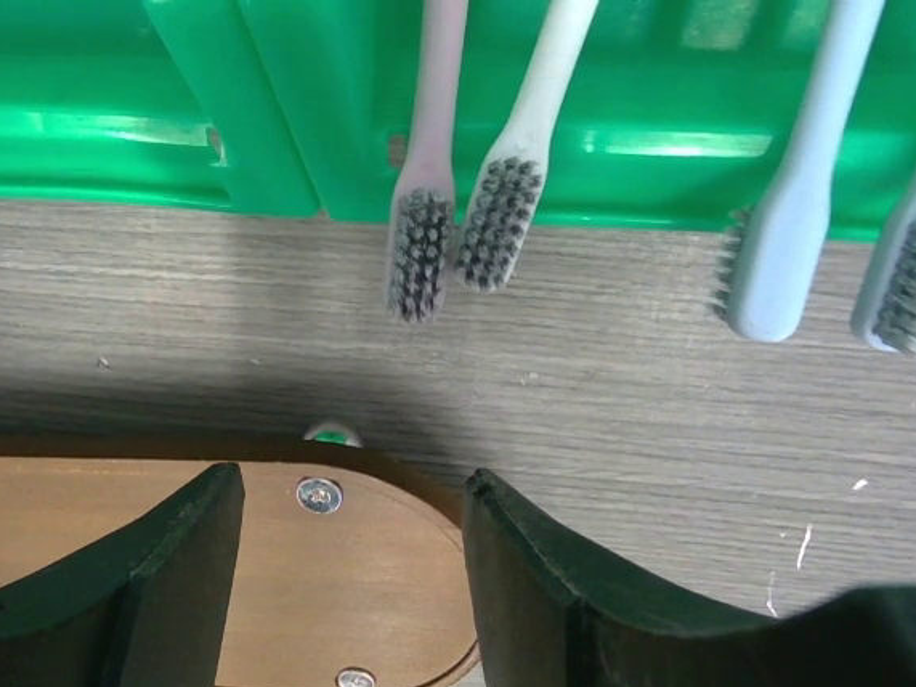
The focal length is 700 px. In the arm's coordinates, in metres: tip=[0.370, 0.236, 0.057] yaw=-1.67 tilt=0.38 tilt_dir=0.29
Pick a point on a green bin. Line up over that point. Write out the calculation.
Green bin: at (10, 121)
Going straight down, the gripper lands at: (373, 380)
Gap right in the image ≈ -0.058 m
Gap up in the image ≈ 0.072 m
Image right, in the arm's axes = (cos(yaw), sin(yaw)) = (cos(-1.67), sin(-1.67)) = (-0.099, -0.995)
Image up, in the arm's axes = (-sin(yaw), cos(yaw)) = (0.995, -0.099)
Move = gap right * image right + gap up * image up = -0.058 * (-0.099, -0.995) + 0.072 * (0.995, -0.099) = (0.077, 0.051) m
Goal = tip + move = (0.370, 0.236) + (0.077, 0.051) = (0.447, 0.287) m
Distance to move = sqrt(0.077^2 + 0.051^2) = 0.092 m
Lined up to begin with (within 0.02 m)? 0.092 >= 0.02, so no
